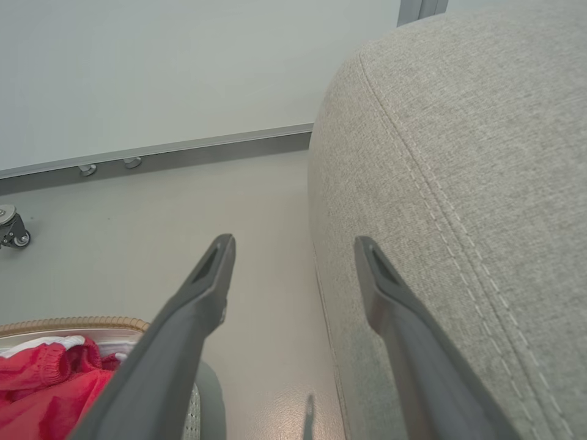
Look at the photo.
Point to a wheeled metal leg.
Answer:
x=8, y=235
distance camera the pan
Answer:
There isn't a pan in this view.
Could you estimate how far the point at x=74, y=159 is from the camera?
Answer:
Approximately 58.9 cm.
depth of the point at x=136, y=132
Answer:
Approximately 56.5 cm.
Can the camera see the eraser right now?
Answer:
No.
